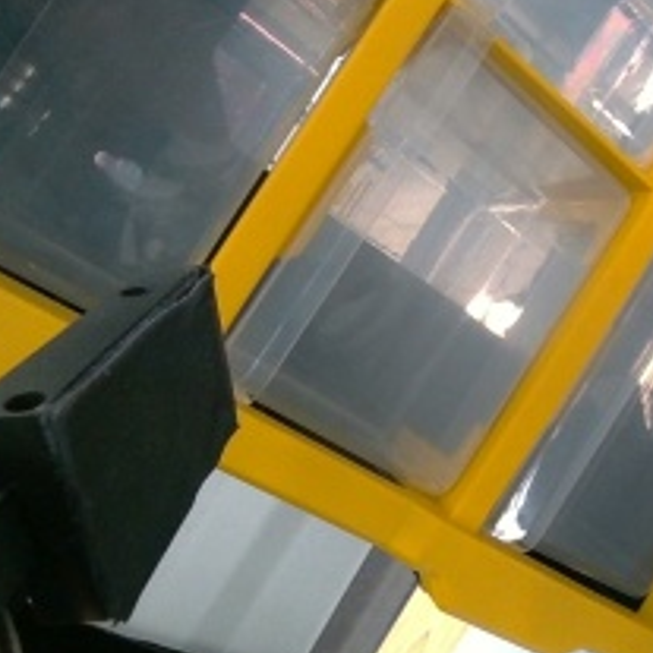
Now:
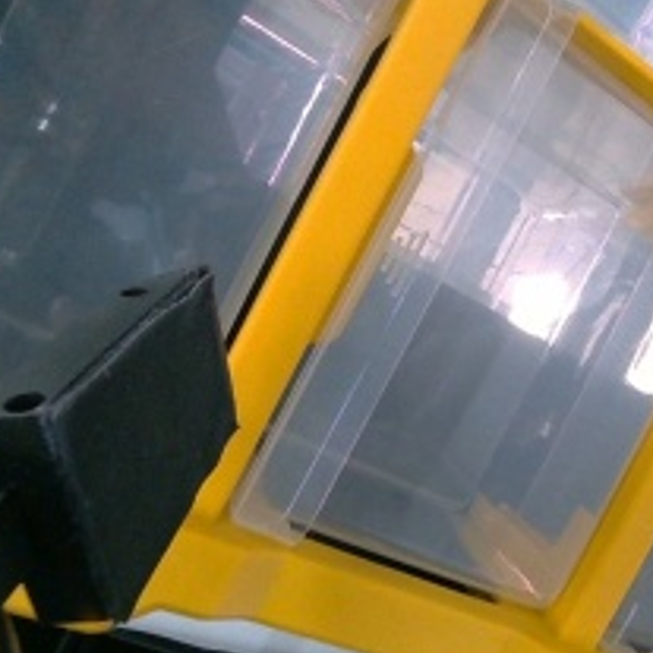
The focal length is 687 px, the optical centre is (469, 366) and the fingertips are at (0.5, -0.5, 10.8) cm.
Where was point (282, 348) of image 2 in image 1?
[252, 262]
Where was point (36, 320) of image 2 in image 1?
[48, 233]
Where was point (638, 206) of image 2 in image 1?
[539, 194]
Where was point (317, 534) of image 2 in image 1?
[262, 406]
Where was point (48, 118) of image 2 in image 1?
[64, 83]
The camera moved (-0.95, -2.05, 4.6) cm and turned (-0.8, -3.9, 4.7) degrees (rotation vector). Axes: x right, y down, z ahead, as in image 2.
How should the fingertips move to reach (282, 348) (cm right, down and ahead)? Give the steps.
Match in image 1: (252, 262)
Lens distortion: small
Without the rotation = (252, 262) rotated by (0.8, 3.9, -4.7) degrees = (294, 270)
Disparity in y = 270 - 348 = -78 px
Pixels from centre = 270 - 366 = -96 px
Depth = (focal length * move down - pixels from centre * move ahead) / disparity = (687 * (-2.05) - (-96) * 4.6) / (-78) = (-1408.35 - (-441.6)) / (-78) = -966.75 / (-78) = 12.4 cm
Right of the camera = (x - centre x) * depth / focal length = (282 - 469) * 12.4 / 687 = -3.4 cm
Down from the camera = (y - centre y) * depth / focal length = (348 - 366) * 12.4 / 687 = -0.3 cm
Offset = (right, down, depth) - fingertips = (-3.4, -0.3, 12.4) - (0.5, -0.5, 10.8) = (-3.9, 0.2, 1.6) cm
Between the fingers? no
